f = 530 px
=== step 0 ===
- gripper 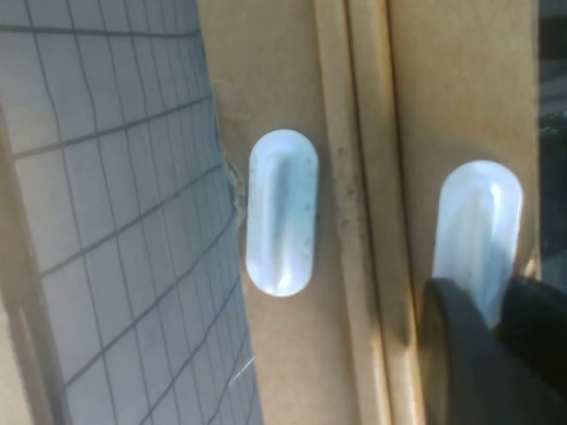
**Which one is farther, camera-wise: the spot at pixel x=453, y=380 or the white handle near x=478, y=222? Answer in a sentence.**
That would be the white handle near x=478, y=222.

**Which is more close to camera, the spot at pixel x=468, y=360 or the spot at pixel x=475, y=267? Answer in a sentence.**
The nearer one is the spot at pixel x=468, y=360.

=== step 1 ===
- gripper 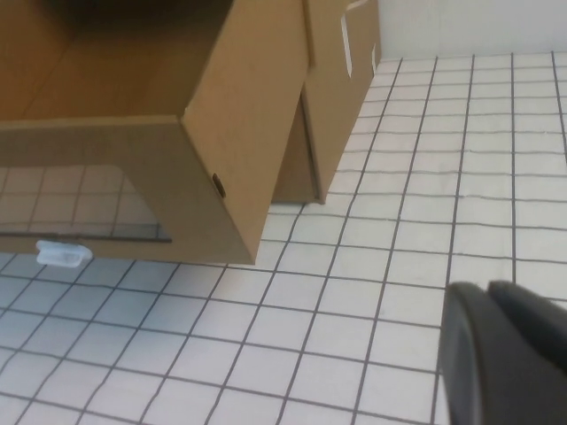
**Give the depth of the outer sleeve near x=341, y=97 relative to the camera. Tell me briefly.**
Roughly 22.1 in.

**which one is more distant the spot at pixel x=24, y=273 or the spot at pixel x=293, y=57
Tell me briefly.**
Probably the spot at pixel x=24, y=273.

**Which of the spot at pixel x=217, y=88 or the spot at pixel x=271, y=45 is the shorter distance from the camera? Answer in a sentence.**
That's the spot at pixel x=217, y=88.

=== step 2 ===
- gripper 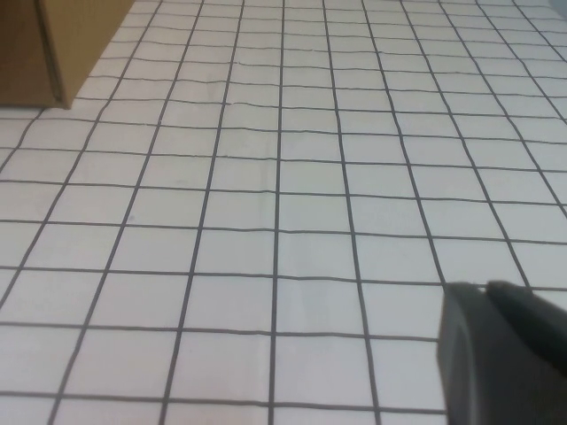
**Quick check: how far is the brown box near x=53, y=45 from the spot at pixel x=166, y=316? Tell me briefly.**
Looks like 9.5 in.

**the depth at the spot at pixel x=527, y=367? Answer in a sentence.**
The spot at pixel x=527, y=367 sits about 3.1 in away.

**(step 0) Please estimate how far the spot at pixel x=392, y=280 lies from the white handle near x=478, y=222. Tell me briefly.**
Around 0.9 in.

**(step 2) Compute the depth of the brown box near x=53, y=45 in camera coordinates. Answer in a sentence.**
Its depth is about 15.6 in.

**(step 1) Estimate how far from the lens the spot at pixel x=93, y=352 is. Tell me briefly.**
17.3 in.

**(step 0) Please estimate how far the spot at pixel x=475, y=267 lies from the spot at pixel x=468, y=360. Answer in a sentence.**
I'd say 1.5 in.

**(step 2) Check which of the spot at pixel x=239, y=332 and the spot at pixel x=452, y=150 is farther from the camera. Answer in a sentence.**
That would be the spot at pixel x=452, y=150.

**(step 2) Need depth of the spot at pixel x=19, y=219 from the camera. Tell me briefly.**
Estimated at 13.1 in.

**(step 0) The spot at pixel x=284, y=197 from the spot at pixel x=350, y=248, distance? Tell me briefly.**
About 0.8 in apart.

